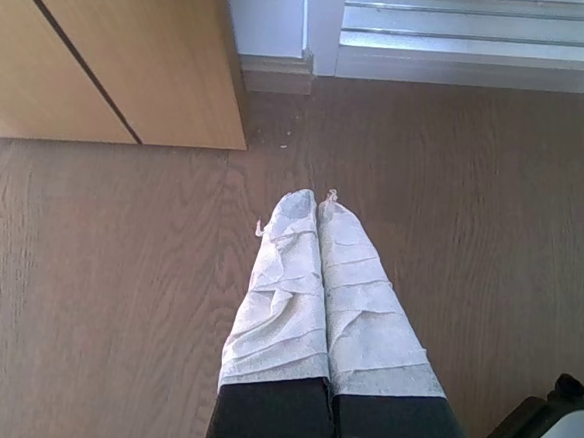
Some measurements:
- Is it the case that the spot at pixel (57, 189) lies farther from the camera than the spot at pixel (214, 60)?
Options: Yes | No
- Yes
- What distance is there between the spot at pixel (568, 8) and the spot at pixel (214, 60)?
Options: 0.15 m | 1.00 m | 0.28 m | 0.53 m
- 0.53 m
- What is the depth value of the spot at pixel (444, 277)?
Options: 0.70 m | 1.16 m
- 0.70 m
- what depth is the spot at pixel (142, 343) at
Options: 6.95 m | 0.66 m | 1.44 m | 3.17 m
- 0.66 m
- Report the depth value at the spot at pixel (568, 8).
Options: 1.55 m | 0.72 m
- 0.72 m
